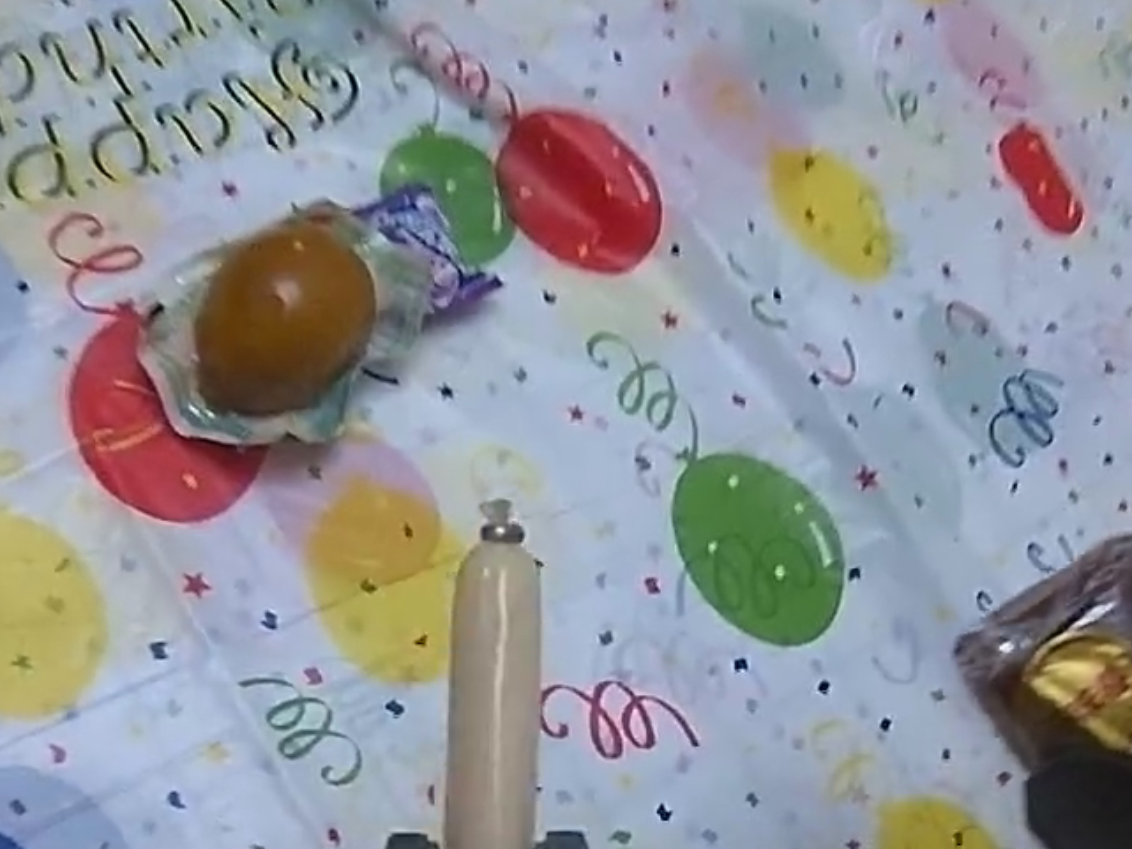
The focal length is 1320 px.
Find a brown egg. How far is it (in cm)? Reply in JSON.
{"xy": [288, 306], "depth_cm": 27.7}
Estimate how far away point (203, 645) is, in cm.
27.0
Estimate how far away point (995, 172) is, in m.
0.396
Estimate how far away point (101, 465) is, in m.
0.277
